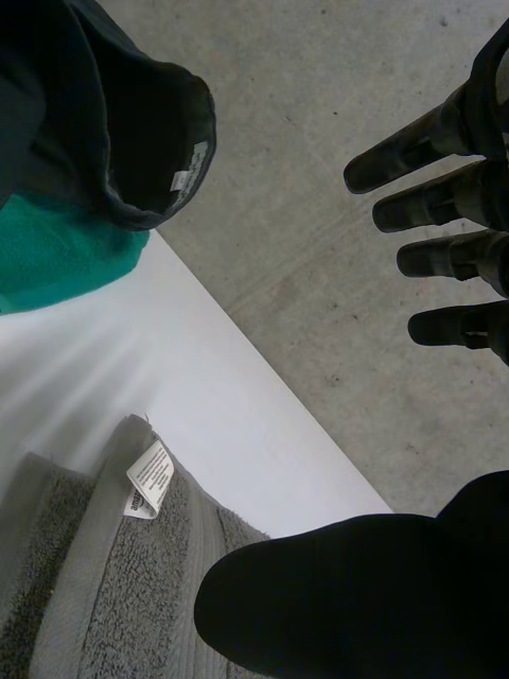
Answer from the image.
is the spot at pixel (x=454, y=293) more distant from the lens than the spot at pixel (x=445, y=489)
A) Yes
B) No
B

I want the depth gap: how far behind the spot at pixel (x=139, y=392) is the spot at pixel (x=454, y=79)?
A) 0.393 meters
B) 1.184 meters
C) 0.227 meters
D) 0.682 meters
C

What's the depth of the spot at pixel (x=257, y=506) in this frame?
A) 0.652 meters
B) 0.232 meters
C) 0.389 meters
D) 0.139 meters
C

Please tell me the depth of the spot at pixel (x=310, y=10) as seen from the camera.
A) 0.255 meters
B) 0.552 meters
B

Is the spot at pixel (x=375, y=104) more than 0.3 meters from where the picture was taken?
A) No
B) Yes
B

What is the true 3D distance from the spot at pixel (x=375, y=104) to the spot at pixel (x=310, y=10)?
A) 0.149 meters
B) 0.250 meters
A

